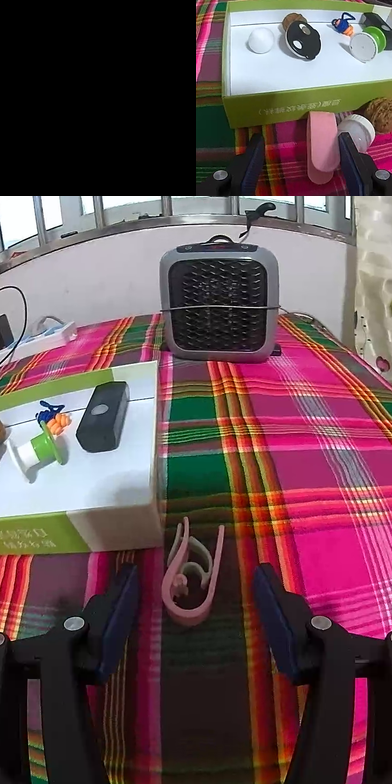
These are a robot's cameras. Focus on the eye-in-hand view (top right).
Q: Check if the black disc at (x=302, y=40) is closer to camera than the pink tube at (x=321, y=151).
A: no
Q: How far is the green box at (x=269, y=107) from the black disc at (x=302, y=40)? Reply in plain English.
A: Around 9.0 cm, point to point.
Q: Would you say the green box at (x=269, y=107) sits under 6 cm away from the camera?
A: no
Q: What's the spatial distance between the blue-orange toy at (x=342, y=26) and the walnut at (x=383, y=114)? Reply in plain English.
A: That's roughly 13.8 cm.
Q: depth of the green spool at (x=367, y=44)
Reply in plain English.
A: The depth is 18.4 cm.
